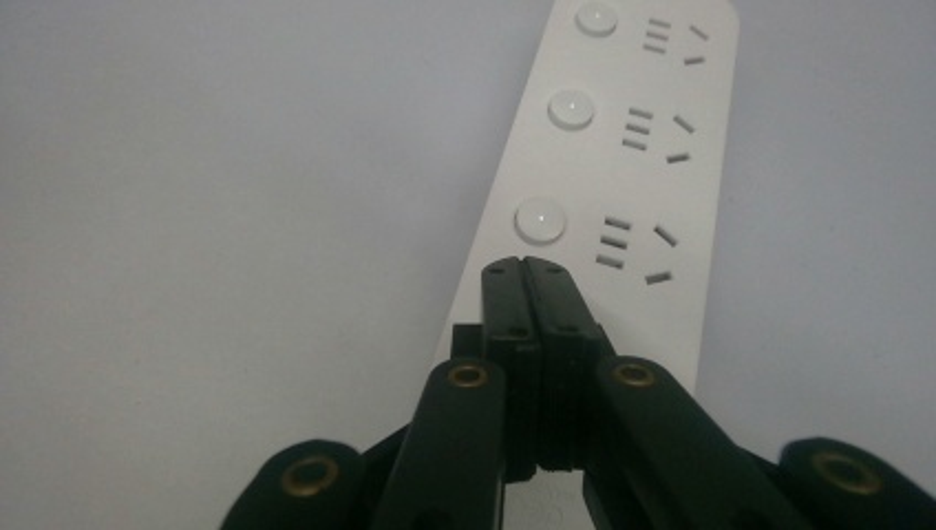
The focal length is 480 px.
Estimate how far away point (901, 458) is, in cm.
15.3
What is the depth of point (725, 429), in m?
0.15
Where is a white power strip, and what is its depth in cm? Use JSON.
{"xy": [603, 206], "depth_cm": 15.2}
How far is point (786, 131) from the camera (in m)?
0.20
